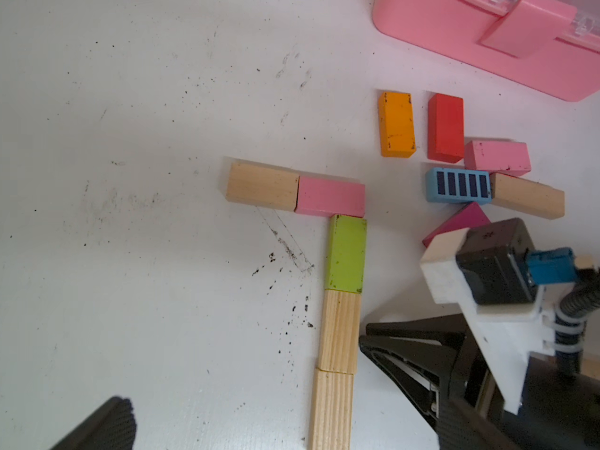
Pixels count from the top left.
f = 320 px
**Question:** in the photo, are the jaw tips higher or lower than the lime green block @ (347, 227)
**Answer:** In the photo, the jaw tips appear lower than the lime green block @ (347, 227).

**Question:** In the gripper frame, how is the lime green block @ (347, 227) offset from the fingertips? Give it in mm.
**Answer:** The fingertips will meet the lime green block @ (347, 227) after a gripper-frame move of 51 millimetres to the right, 28 millimetres down and 180 millimetres forward.

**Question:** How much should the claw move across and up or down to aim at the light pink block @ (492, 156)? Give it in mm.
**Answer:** About 196 millimetres to the right and 14 millimetres up.

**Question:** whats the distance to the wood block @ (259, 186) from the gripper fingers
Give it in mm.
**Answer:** 194 millimetres, roughly.

